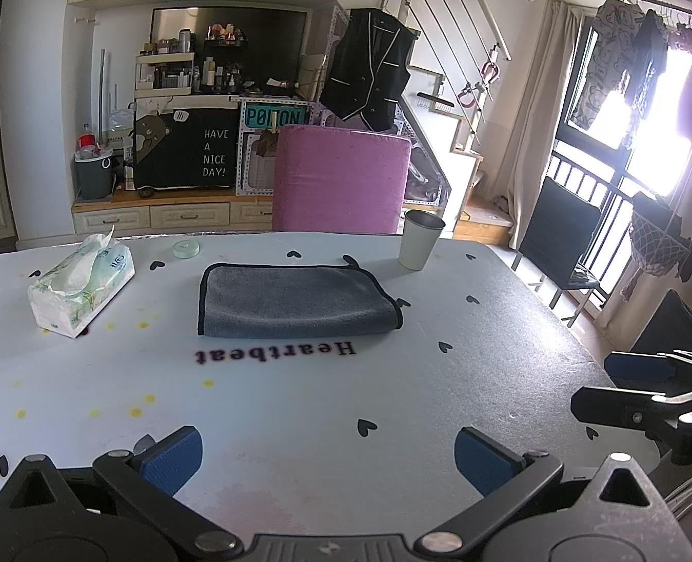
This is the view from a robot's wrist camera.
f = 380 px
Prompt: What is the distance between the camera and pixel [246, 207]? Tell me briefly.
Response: 2.25 metres or so.

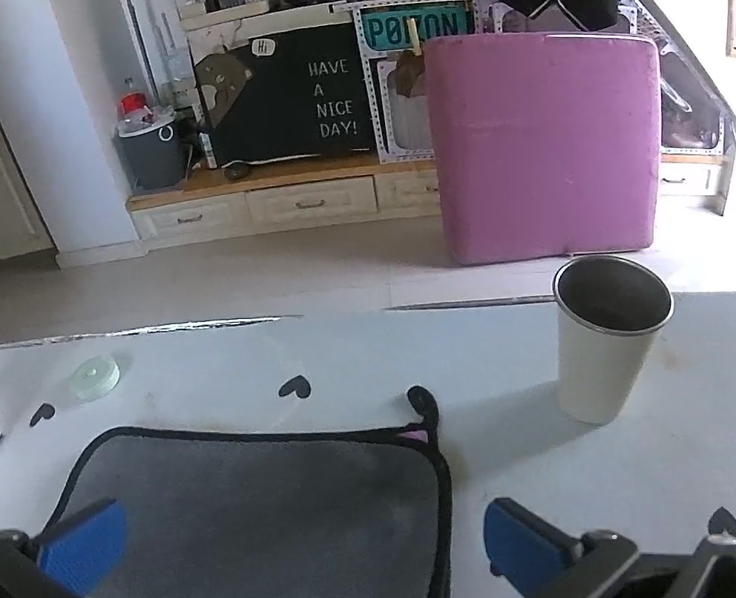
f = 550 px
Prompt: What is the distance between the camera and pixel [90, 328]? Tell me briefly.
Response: 1.87 metres or so.

